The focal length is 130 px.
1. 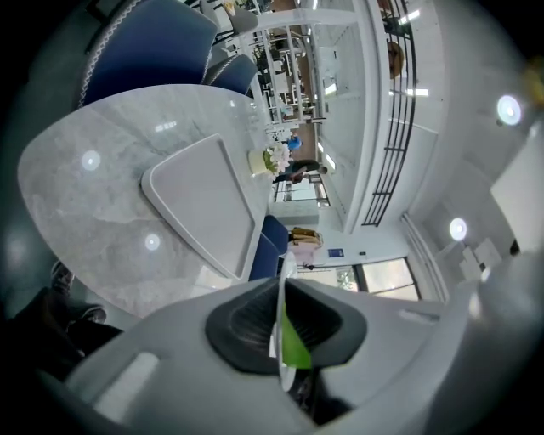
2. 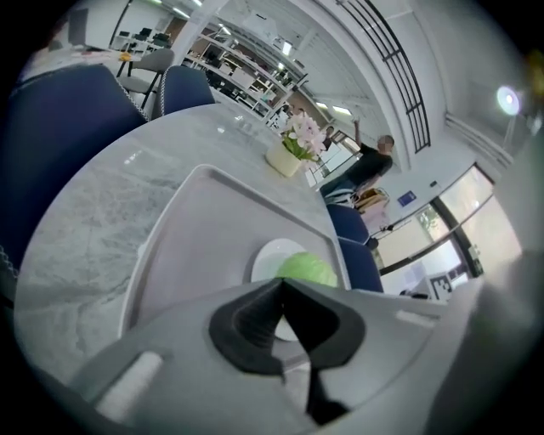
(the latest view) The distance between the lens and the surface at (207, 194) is 0.2m.
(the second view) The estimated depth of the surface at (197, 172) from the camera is 0.2m.
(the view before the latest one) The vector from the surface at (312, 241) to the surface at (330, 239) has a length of 1.0m.
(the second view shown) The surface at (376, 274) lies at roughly 0.4m from the camera.
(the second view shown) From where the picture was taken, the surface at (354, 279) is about 0.4m away.
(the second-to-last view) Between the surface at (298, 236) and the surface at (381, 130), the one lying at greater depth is the surface at (298, 236).
